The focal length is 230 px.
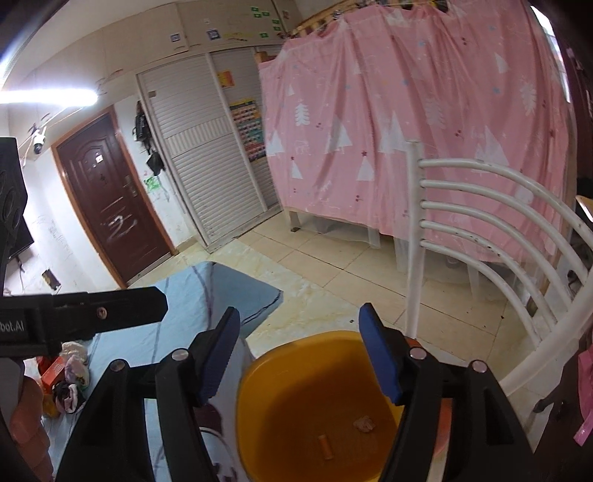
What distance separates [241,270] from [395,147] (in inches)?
55.50

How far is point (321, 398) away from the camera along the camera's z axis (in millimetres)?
368

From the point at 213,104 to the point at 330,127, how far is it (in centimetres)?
133.3

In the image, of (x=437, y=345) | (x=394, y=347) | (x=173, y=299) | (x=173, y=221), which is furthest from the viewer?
(x=173, y=221)

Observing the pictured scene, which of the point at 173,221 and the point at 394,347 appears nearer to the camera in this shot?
the point at 394,347

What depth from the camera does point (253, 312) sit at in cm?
45.9

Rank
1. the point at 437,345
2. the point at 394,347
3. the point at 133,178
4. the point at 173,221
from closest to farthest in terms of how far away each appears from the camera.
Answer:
1. the point at 394,347
2. the point at 437,345
3. the point at 133,178
4. the point at 173,221

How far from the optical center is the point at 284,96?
1.35m

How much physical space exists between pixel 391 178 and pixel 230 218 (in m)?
1.69

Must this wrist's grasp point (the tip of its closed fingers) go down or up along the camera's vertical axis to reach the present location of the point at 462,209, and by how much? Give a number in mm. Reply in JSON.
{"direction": "up", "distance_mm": 99}

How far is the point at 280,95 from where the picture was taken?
137.4 centimetres

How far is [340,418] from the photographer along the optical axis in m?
0.35

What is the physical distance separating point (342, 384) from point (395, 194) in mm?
999

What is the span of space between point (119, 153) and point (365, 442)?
9.805ft

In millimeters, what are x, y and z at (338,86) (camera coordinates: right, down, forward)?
(233, -953, 1035)

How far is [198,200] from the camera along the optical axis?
1997 millimetres

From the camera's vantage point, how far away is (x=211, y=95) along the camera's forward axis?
1.71m

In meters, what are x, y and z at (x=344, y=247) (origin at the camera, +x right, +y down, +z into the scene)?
(0.334, -0.037, 1.624)

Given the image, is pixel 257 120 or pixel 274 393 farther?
pixel 257 120

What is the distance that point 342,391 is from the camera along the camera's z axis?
14.32 inches

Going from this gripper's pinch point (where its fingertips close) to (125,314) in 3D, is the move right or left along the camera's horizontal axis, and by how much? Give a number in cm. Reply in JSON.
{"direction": "left", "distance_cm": 8.0}

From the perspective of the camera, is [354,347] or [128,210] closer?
[354,347]

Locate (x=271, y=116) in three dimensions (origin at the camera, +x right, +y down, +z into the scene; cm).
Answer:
(-20.0, -105.2, 152.4)

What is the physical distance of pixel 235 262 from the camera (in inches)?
75.46

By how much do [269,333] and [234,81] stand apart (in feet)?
7.81

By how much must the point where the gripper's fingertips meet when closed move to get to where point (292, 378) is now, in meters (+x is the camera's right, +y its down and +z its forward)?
(-0.010, 0.168, 0.203)

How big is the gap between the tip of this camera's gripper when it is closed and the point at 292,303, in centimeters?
121.4
